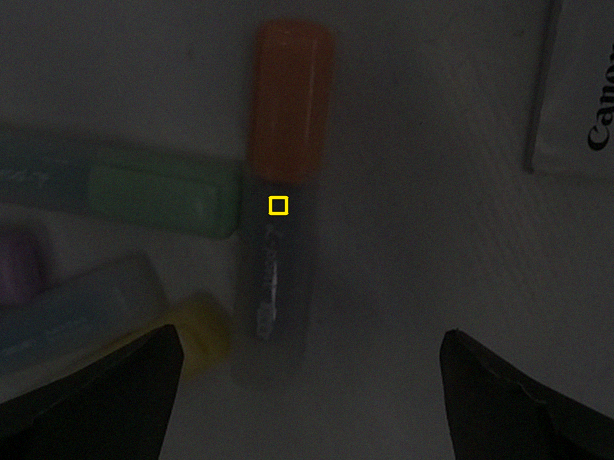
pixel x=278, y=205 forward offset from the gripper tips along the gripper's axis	44 mm.
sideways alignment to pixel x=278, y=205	11 mm to the left.
